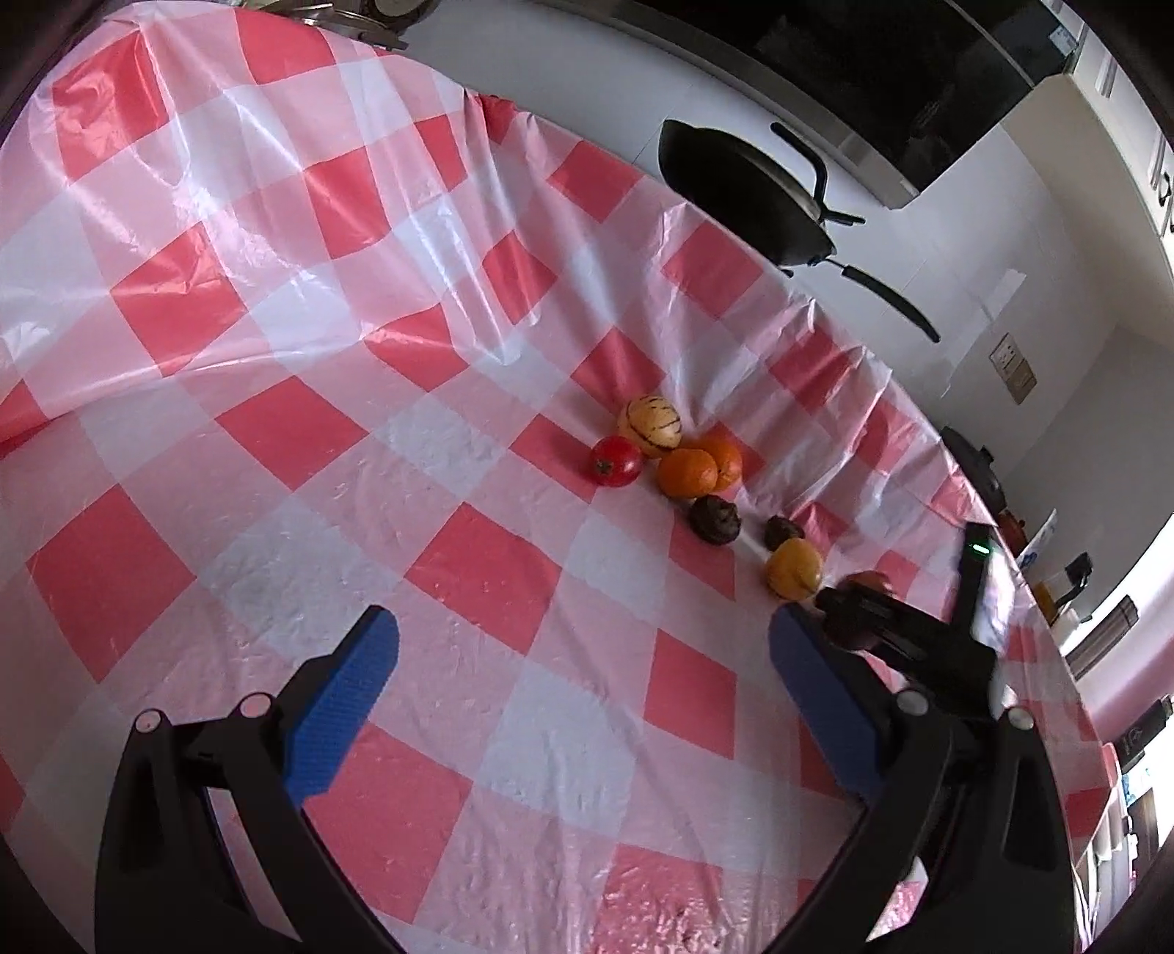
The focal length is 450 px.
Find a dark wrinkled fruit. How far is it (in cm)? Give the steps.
Position in the image: (715, 521)
Opposite edges: (705, 541), (723, 500)
Span in pixels = √((723 − 705)² + (541 − 500)²) = 45 px
Real span ≈ 3.1 cm
Distance from the camera = focal length × real span / span in pixels = 450 × 3.1 / 45 = 31.0 cm
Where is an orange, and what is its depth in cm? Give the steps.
Position in the image: (687, 475)
Opposite edges: (687, 448), (687, 498)
Span in pixels = 498 − 448 = 50 px
Real span ≈ 3.4 cm
Distance from the camera = focal length × real span / span in pixels = 450 × 3.4 / 50 = 30.6 cm
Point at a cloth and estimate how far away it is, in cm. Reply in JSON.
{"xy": [328, 316], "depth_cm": 20.5}
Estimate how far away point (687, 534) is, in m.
0.294
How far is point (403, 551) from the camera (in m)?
0.167
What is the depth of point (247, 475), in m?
0.142
